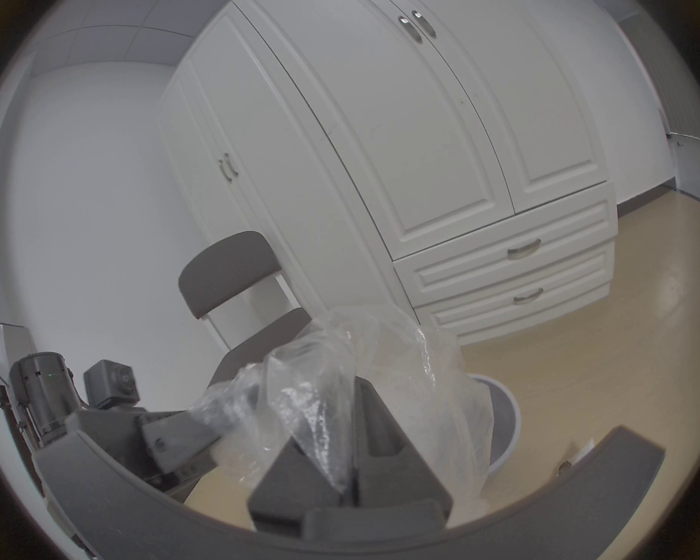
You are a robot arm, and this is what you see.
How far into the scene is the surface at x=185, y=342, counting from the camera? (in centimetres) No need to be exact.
80 centimetres.

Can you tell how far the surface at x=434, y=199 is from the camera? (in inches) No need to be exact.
20 inches.

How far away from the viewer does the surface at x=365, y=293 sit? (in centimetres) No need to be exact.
72 centimetres.

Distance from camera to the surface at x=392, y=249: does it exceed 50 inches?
No.

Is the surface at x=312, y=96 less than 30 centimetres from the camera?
No.

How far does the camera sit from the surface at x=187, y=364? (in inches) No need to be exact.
30 inches.

